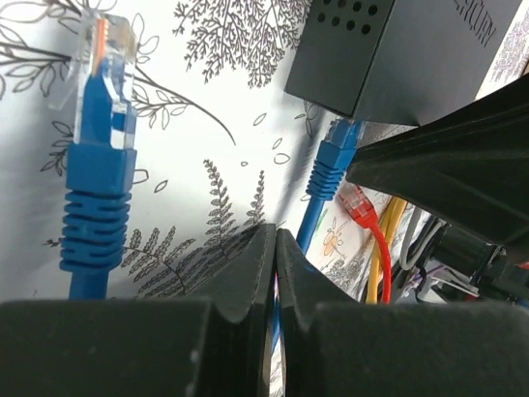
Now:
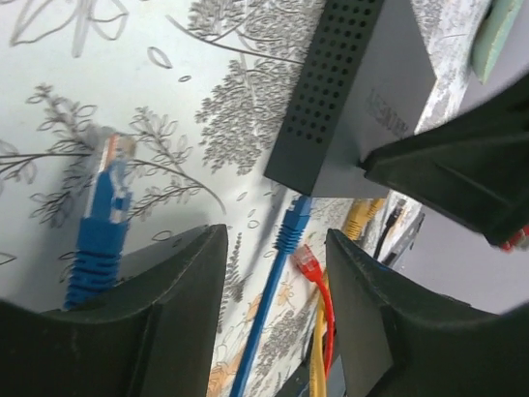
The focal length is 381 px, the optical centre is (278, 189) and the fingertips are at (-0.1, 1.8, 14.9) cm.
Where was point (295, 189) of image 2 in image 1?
[330, 108]
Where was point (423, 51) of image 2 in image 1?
out of view
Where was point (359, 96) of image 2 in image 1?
out of view
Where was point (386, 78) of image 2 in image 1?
out of view
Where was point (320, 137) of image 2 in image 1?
[368, 23]
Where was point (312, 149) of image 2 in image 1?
[356, 44]
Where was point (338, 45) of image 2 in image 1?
out of view
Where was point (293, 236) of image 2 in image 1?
[331, 177]
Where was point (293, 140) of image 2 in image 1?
[327, 34]
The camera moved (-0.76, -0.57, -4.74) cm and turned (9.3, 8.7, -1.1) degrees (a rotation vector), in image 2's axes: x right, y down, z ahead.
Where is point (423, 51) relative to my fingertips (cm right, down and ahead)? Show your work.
Same point in image 1: out of view, so can't triangulate
Depth ≈ 21.9 cm
Right of the camera = (x - centre x) · depth / focal length = (423 - 278) · 21.9 / 381 = 8.3 cm
Down from the camera = (y - centre y) · depth / focal length = (51 - 189) · 21.9 / 381 = -7.9 cm
From the fingertips = (right, down, depth) - fingertips = (8.3, -7.9, 21.9) - (-0.1, 1.8, 14.9) = (8.4, -9.7, 7.0) cm
If I closed now, would that point be between the fingertips? no
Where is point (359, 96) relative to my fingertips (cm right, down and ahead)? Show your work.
Same point in image 1: out of view, so can't triangulate
Depth ≈ 16.7 cm
Right of the camera = (x - centre x) · depth / focal length = (359 - 278) · 16.7 / 381 = 3.6 cm
Down from the camera = (y - centre y) · depth / focal length = (96 - 189) · 16.7 / 381 = -4.1 cm
From the fingertips = (right, down, depth) - fingertips = (3.6, -4.1, 16.7) - (-0.1, 1.8, 14.9) = (3.7, -5.9, 1.8) cm
If I closed now, would that point be between the fingertips? no
